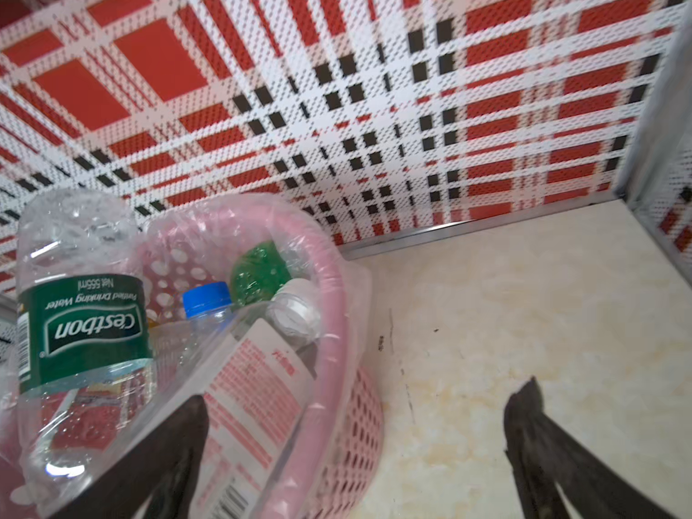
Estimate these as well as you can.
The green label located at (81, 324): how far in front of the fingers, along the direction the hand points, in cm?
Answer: 7.3 centimetres
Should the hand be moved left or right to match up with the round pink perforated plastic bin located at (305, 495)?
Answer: Left
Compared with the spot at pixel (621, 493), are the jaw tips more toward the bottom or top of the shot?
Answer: Top
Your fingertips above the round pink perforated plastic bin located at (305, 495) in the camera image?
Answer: Yes
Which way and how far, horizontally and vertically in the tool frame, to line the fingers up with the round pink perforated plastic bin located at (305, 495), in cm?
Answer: Left: 2.2 centimetres / down: 6.8 centimetres
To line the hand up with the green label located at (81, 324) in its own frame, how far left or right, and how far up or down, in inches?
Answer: Left: 6.1 inches / down: 1.1 inches
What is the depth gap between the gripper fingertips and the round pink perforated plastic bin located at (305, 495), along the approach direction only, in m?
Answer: 0.013 metres
